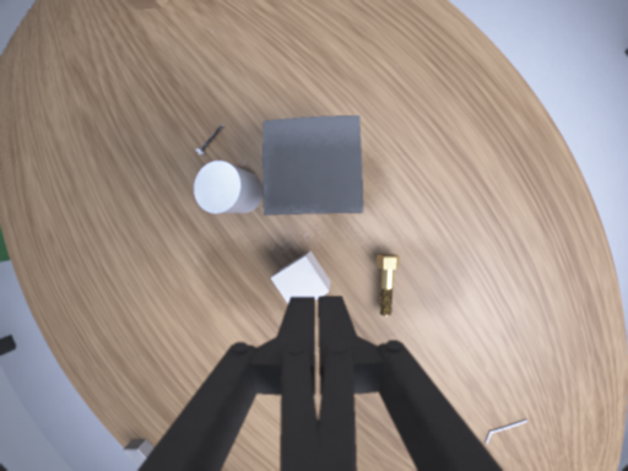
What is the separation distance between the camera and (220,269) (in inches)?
7.06

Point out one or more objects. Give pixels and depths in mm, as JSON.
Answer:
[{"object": "cube", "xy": [312, 166], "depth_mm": 121}, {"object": "block", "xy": [302, 279], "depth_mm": 149}, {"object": "cylinder", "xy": [227, 189], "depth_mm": 132}, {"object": "hex key", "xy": [502, 428], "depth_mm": 163}, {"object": "bolt", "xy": [388, 268], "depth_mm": 155}]

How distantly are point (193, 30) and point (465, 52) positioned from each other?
0.219m

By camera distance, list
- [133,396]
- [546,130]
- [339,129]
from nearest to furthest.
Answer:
[339,129], [546,130], [133,396]

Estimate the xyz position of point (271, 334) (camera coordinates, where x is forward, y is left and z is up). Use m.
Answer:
(0.179, 0.029, -0.069)

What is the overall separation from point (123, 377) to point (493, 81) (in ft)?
1.383

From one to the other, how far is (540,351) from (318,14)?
325mm

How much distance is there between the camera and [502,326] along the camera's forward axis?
16.1 cm

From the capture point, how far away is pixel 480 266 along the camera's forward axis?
0.160m

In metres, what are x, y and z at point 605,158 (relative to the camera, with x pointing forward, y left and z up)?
(0.743, -1.446, 0.381)

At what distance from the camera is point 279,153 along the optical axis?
0.122 m

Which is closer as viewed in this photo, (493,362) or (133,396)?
(493,362)

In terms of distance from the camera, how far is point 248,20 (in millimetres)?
162

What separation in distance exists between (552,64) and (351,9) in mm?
1405

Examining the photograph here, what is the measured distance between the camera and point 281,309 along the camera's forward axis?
0.177 metres

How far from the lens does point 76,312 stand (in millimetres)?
204

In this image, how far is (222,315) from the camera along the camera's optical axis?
182 millimetres

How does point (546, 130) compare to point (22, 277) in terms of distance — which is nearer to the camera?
point (546, 130)
